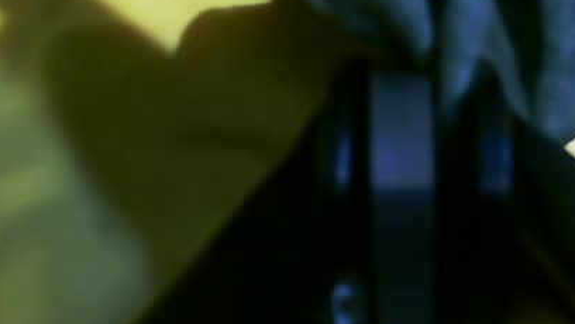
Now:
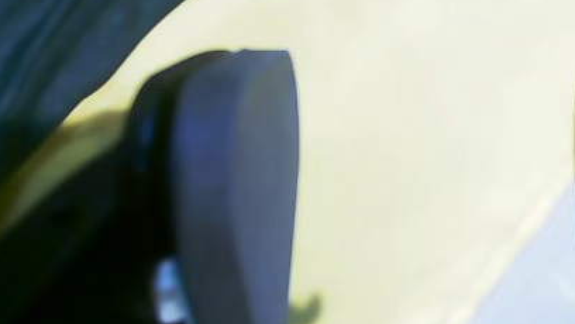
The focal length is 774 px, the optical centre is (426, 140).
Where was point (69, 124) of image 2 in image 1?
hidden
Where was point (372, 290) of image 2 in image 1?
out of view
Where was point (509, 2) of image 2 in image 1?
out of view
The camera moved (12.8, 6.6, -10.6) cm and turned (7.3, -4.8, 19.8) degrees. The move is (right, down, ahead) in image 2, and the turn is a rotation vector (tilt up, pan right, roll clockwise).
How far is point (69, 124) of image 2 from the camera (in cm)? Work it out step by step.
In image 1: hidden, so can't triangulate
Depth by eye ≈ 30.6 cm
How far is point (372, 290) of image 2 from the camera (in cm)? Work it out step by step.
In image 1: out of view, so can't triangulate
Depth by eye ≈ 39.7 cm
